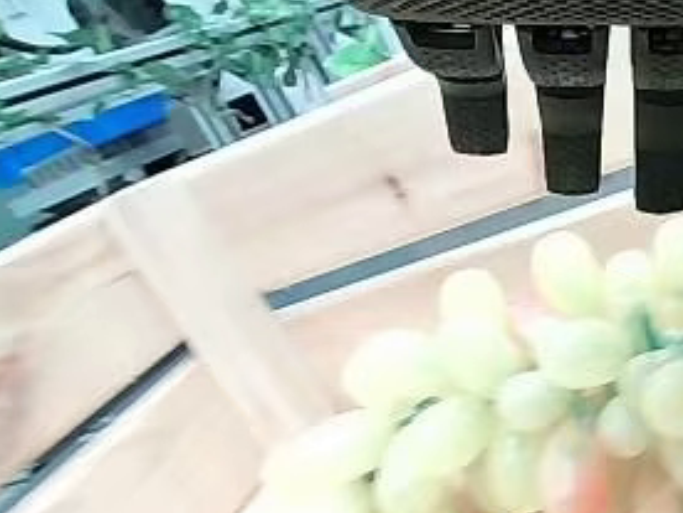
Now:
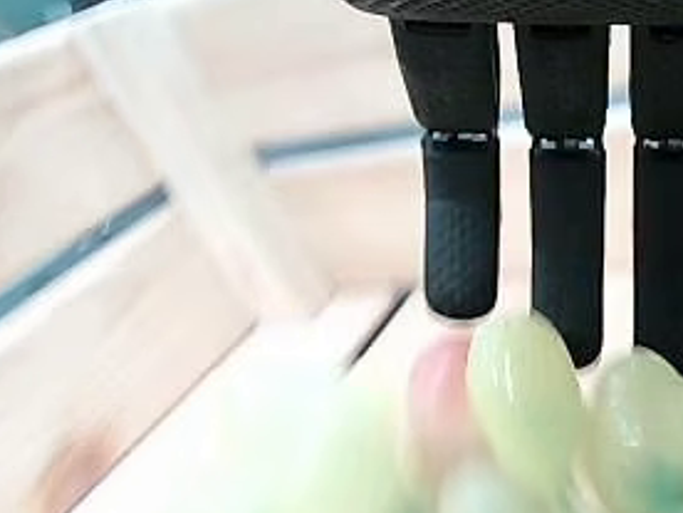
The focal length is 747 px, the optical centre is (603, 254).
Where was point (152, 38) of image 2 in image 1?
[171, 206]
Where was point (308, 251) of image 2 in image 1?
[319, 382]
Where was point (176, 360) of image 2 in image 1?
[209, 499]
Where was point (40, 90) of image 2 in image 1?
[77, 266]
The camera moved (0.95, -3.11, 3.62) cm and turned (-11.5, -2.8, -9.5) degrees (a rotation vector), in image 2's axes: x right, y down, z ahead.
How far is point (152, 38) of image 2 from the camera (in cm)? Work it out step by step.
Match in image 1: (171, 206)
Lens distortion: small
With the camera's turn undone = (171, 206) rotated by (11.5, 2.8, 9.5) degrees = (228, -15)
Disparity in x = 228 − 152 = 76 px
Pixels from centre = 228 − 603 = -375 px
Depth = (focal length × move right − pixels from centre × move ahead) ÷ disparity = (747 × 0.95 − (-375) × 3.62) ÷ 76 = (709.65 − (-1357.5)) ÷ 76 = 2067.15 ÷ 76 = 27.2 cm
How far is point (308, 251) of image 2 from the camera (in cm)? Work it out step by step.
Match in image 1: (319, 382)
Lens distortion: small
With the camera's turn undone = (319, 382) rotated by (11.5, 2.8, 9.5) degrees = (358, 186)
Disparity in y = 186 − 251 = -65 px
Pixels from centre = 186 − 254 = -68 px
Depth = (focal length × move down − pixels from centre × move ahead) ÷ disparity = (747 × (-3.11) − (-68) × 3.62) ÷ (-65) = (-2323.17 − (-246.16)) ÷ (-65) = -2077.01 ÷ (-65) = 32.0 cm
